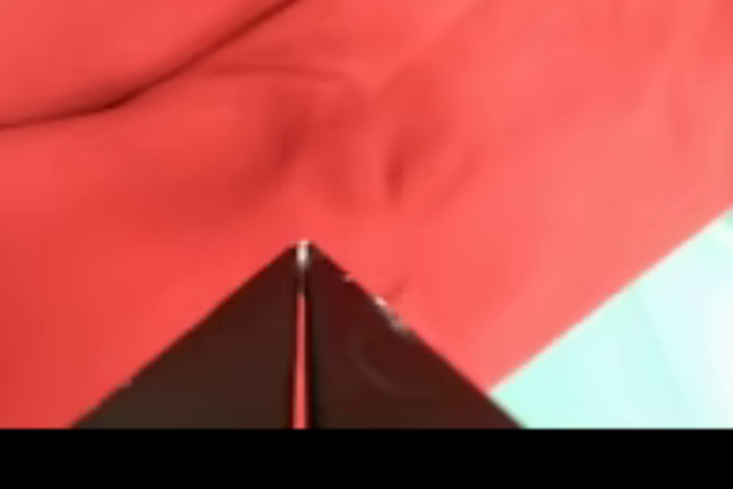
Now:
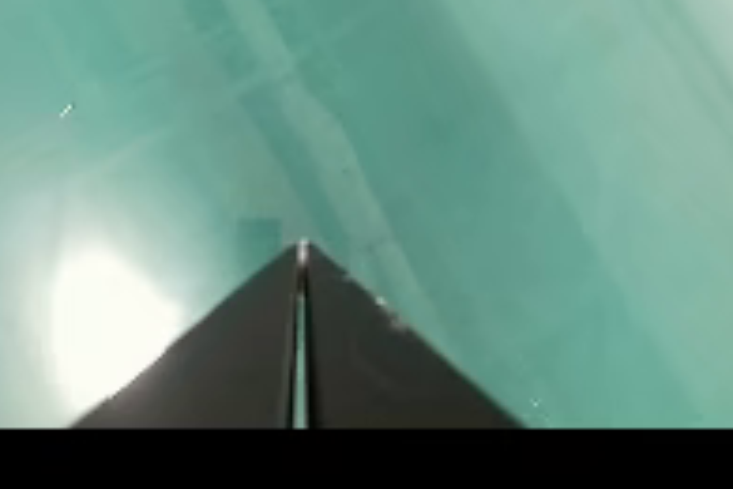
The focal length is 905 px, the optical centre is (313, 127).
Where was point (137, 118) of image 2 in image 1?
out of view
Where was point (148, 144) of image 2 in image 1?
out of view
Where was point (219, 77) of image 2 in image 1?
out of view
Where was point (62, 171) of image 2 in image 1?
out of view
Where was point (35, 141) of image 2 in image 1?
out of view
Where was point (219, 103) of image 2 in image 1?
out of view
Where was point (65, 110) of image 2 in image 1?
out of view
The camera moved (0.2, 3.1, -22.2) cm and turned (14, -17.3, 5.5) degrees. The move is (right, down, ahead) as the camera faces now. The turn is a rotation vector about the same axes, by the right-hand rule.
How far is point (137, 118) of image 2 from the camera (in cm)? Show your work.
Match in image 1: out of view, so can't triangulate
Depth ~ 44.7 cm
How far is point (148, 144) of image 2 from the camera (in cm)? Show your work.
Match in image 1: out of view, so can't triangulate
Depth ~ 44.5 cm
